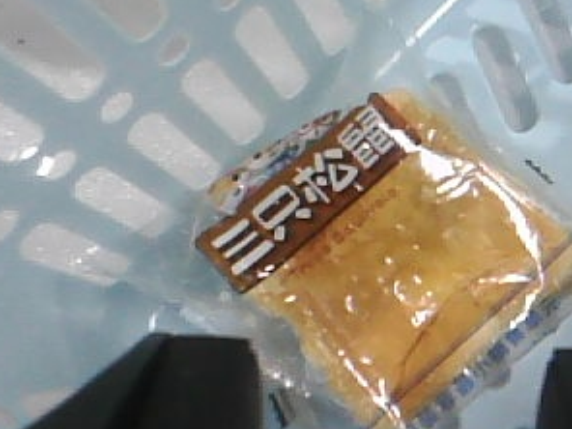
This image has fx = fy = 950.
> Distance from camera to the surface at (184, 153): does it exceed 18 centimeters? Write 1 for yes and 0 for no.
1
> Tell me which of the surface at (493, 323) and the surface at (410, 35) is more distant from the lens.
surface at (410, 35)
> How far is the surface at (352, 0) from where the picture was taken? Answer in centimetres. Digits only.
27.5
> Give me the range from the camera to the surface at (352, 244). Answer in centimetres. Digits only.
25.1
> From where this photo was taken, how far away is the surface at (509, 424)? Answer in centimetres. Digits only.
28.0
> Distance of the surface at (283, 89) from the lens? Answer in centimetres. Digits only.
28.4
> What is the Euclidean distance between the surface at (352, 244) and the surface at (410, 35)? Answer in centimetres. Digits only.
9.0
